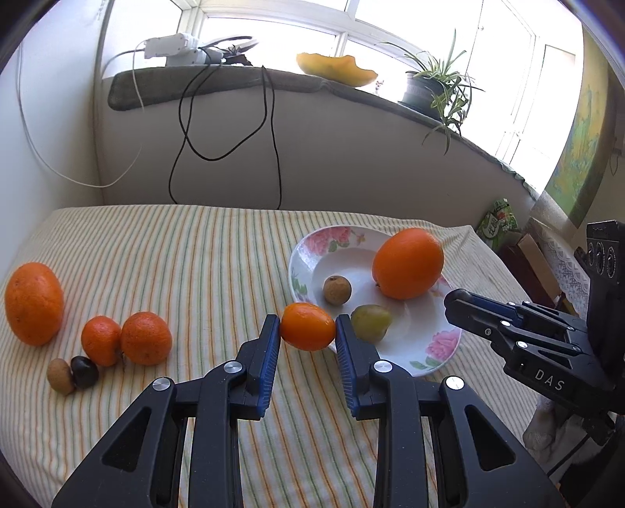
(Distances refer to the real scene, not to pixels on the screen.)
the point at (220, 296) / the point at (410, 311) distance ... 180 mm
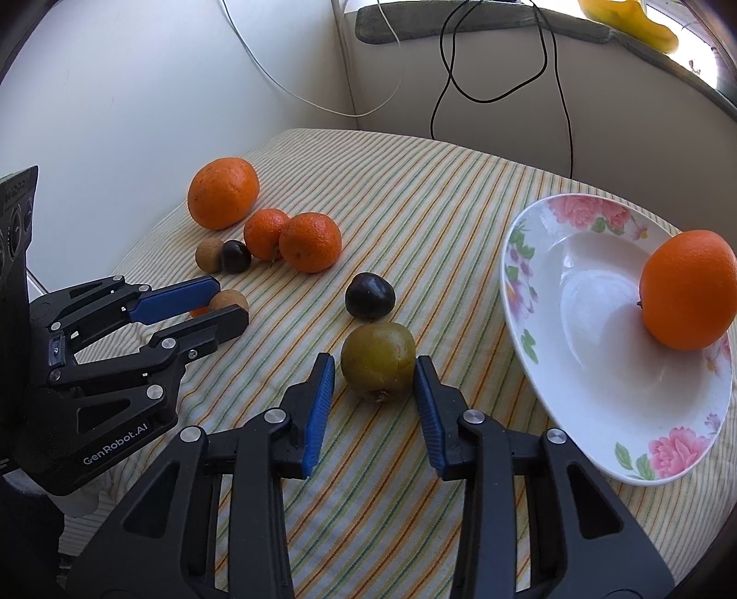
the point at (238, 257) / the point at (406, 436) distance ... 156 mm
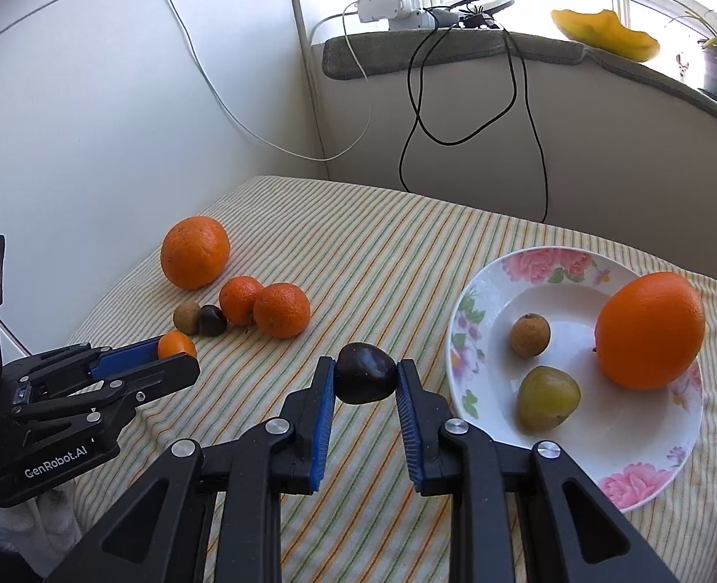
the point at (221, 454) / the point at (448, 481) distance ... 60 mm
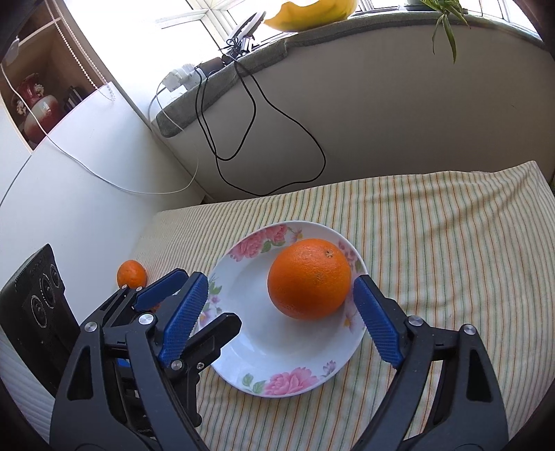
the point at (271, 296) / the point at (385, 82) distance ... 372 mm
